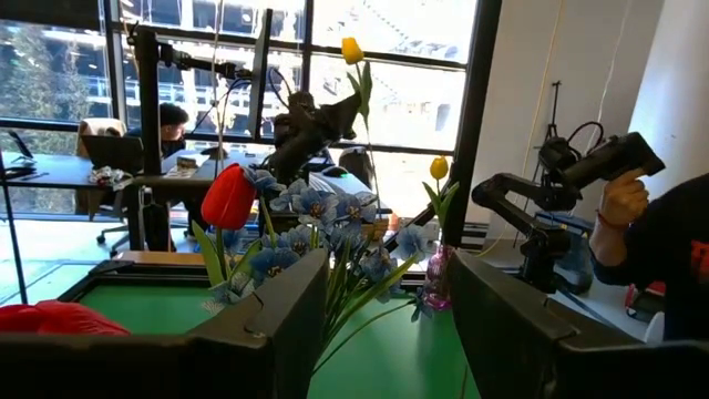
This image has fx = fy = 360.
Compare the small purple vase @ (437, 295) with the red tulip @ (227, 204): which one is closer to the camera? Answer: red tulip
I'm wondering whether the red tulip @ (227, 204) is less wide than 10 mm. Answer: No
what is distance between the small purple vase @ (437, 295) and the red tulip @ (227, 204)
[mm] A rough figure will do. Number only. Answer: 611
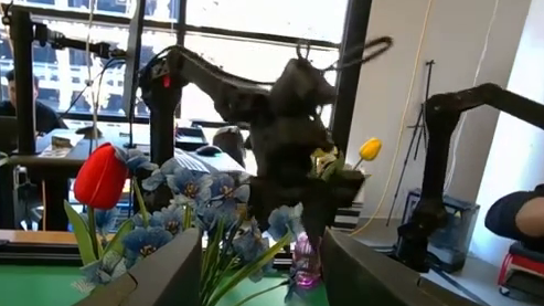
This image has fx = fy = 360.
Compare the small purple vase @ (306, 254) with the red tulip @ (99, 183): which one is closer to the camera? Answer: red tulip
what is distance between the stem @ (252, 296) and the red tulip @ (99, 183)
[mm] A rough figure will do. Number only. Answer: 482
